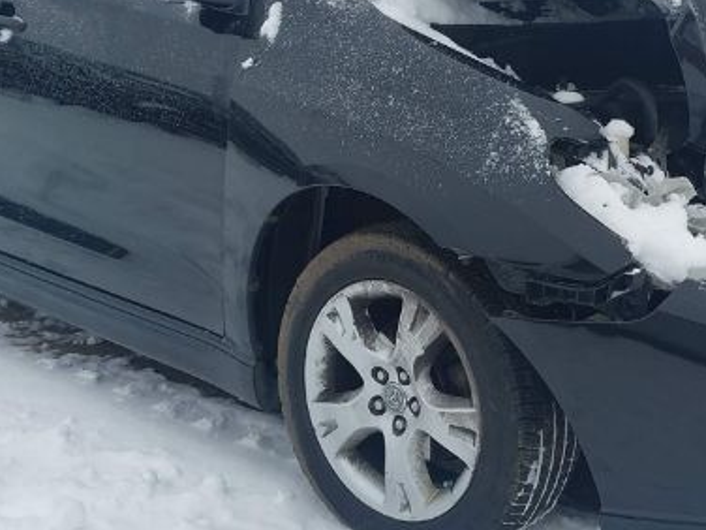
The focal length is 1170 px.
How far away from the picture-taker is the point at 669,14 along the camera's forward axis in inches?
92.2

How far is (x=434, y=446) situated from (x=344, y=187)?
574 mm

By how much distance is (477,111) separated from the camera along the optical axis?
2.24 meters

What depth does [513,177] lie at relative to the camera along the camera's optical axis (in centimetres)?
216

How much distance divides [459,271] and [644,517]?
0.57 metres

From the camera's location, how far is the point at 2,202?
3.39m

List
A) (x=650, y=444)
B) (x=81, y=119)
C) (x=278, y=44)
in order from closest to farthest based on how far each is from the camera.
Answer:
(x=650, y=444)
(x=278, y=44)
(x=81, y=119)

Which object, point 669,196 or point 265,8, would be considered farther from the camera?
point 265,8

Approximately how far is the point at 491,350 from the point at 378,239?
0.35m

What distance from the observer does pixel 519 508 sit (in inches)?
90.3

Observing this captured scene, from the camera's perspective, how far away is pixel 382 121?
2.35 meters

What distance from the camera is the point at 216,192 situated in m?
2.71

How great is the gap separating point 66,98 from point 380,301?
1.08m

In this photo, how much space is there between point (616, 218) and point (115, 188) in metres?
1.39

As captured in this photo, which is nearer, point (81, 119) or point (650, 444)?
point (650, 444)

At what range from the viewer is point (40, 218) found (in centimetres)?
326

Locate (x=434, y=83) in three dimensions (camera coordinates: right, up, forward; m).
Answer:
(0.16, 0.36, 2.31)

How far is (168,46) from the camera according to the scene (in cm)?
280

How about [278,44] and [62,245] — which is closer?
[278,44]

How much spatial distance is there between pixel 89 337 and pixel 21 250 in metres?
0.61

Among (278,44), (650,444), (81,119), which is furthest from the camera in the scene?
(81,119)

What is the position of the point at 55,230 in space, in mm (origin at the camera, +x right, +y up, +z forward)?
(-783, 96, 3220)

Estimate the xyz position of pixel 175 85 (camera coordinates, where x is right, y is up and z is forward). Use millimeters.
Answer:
(-409, 418, 2766)
